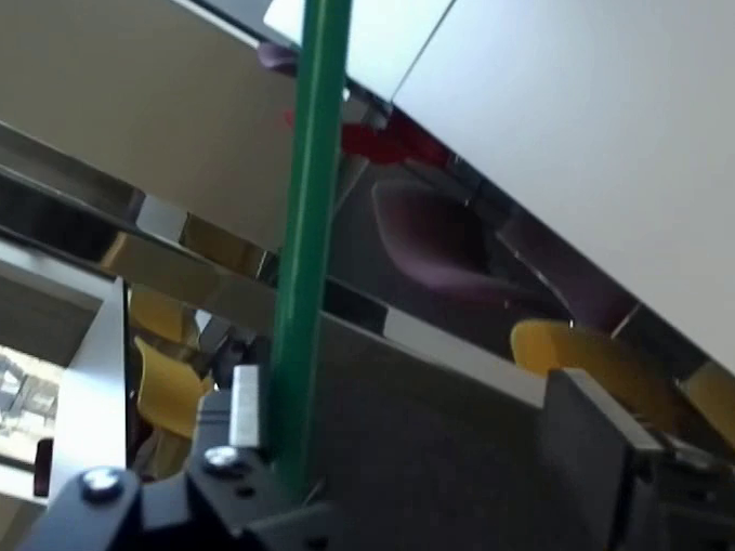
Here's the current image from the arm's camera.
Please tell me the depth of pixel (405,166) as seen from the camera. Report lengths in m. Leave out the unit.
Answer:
2.11
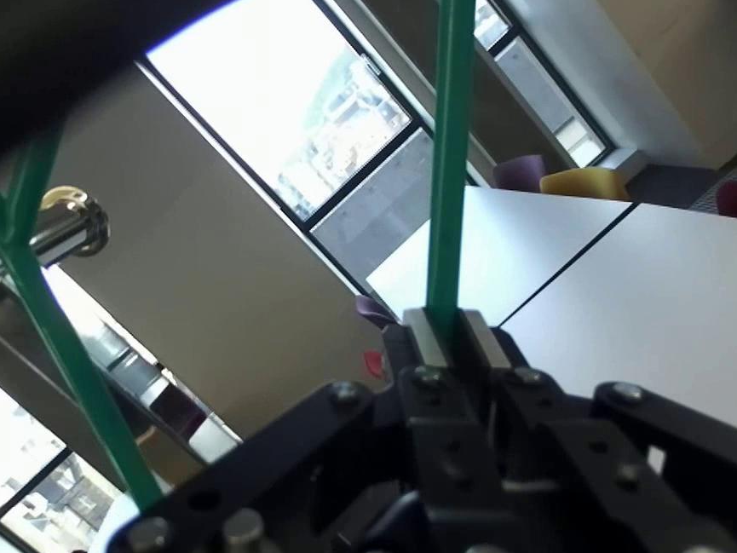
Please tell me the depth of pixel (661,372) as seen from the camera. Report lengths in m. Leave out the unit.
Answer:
1.18
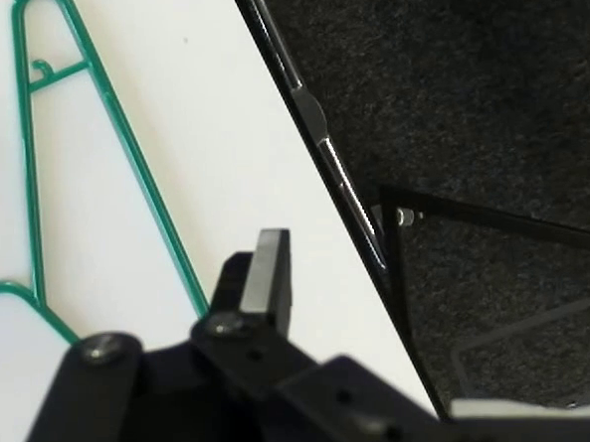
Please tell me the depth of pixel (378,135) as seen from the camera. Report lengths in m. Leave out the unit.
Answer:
1.19
